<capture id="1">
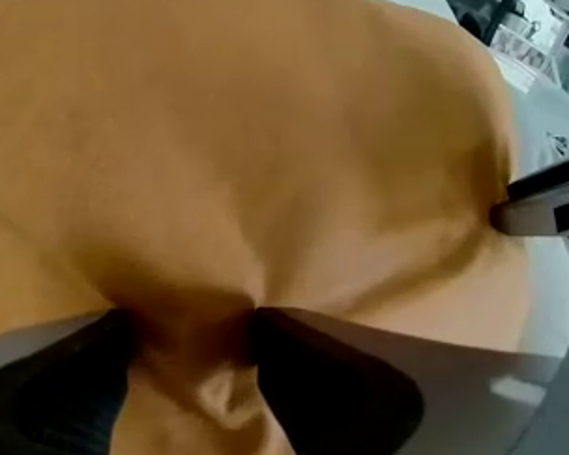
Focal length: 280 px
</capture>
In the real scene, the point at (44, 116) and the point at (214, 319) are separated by 9 centimeters, point to point.
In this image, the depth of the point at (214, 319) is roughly 9 centimeters.
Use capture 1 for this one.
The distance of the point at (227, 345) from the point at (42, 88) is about 11 centimeters.
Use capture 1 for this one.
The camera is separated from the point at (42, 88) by 7 centimeters.
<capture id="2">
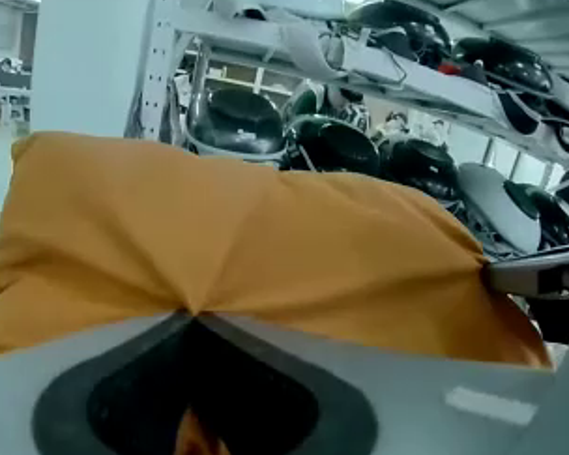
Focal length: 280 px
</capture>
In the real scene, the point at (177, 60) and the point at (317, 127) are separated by 46 centimeters, point to point.
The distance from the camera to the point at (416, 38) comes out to 59 centimeters.
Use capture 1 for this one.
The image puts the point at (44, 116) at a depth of 7 centimeters.
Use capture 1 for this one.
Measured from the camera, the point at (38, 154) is 7 centimeters away.
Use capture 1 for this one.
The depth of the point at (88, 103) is 7 centimeters.
